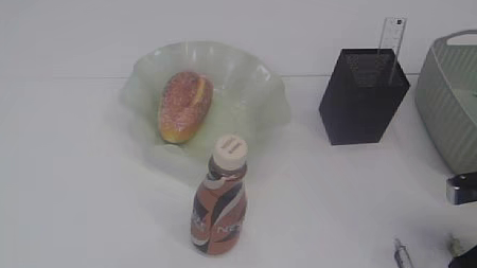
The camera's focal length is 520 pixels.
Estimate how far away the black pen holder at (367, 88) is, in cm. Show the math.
Real span ≈ 12.9 cm
Opposite edges: (345, 144), (382, 50)
Span in pixels = √((382 - 345)² + (144 - 50)²) = 101 px
Distance from the camera = focal length · real span / span in pixels = 520 · 12.9 / 101 = 66.4 cm
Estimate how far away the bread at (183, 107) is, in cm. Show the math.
Real span ≈ 9.5 cm
Opposite edges: (172, 142), (195, 73)
Span in pixels = √((195 - 172)² + (142 - 73)²) = 73 px
Distance from the camera = focal length · real span / span in pixels = 520 · 9.5 / 73 = 67.7 cm
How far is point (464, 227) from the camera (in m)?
0.662
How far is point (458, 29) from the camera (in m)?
0.904
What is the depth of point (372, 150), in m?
0.721
